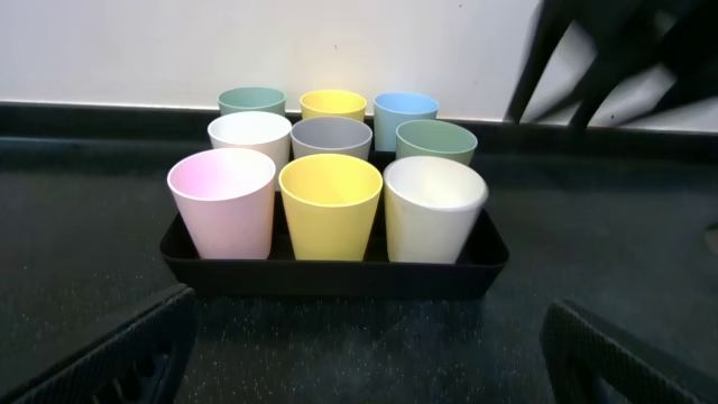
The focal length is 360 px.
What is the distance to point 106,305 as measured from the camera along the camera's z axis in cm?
26.7

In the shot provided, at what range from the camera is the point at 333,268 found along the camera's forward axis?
25.8 cm

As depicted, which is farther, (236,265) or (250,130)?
(250,130)

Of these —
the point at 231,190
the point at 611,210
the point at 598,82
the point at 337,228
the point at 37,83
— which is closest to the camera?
the point at 598,82

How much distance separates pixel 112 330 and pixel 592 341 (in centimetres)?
9.9

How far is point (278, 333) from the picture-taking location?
0.825 feet

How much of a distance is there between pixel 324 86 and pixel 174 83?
192 mm

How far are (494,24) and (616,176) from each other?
0.26m

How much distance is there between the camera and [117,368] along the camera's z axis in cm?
7.5

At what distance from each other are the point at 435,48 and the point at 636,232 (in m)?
0.30

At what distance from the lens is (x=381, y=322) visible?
0.866 ft

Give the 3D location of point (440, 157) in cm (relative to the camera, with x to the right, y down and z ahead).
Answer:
(7.6, -3.8, 30.8)

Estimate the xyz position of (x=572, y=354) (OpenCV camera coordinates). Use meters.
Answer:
(0.047, 0.032, 0.076)

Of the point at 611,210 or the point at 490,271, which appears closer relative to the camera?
the point at 490,271

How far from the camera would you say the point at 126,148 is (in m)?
0.48

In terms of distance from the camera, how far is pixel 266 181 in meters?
0.28

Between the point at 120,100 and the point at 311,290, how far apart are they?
39.4cm

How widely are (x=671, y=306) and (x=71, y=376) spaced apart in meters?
0.39

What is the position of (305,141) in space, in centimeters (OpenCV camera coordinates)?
(-4.4, -6.0, 35.6)

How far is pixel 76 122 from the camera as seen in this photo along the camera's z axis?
478mm

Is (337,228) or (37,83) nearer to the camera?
(337,228)

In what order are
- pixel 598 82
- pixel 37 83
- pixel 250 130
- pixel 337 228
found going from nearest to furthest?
pixel 598 82
pixel 337 228
pixel 250 130
pixel 37 83

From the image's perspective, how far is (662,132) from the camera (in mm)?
493
